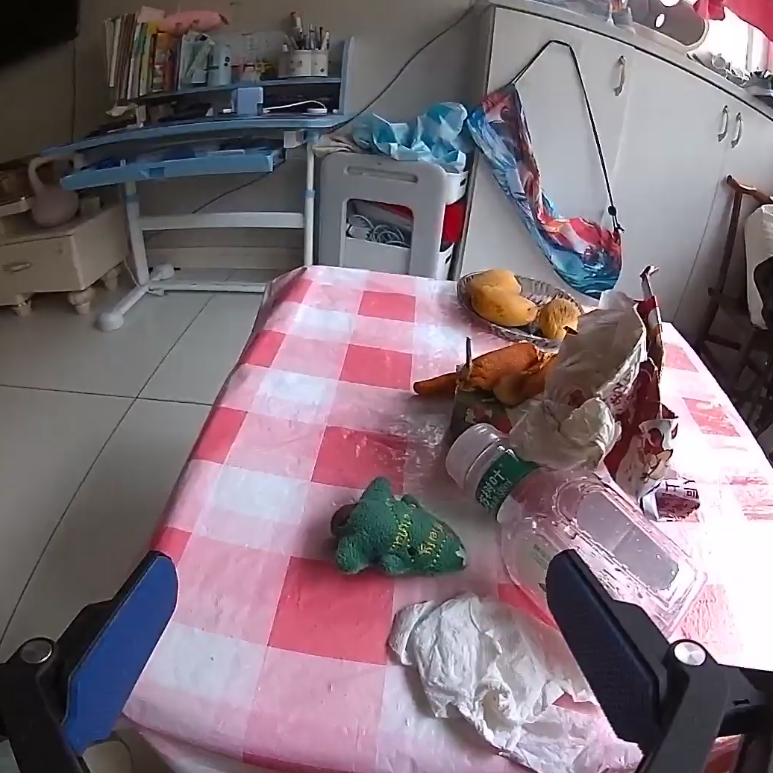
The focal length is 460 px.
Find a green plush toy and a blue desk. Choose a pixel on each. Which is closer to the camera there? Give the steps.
Green plush toy: pixel (400, 531), depth ≈ 22.8 cm
Blue desk: pixel (206, 142), depth ≈ 91.9 cm
Depths: 22.8 < 91.9
Answer: green plush toy
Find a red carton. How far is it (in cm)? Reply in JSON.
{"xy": [639, 409], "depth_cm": 20.8}
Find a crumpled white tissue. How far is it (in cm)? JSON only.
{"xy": [482, 673], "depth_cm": 19.2}
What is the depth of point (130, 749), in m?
0.420
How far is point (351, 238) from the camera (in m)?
1.243
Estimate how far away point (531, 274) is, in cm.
127.9
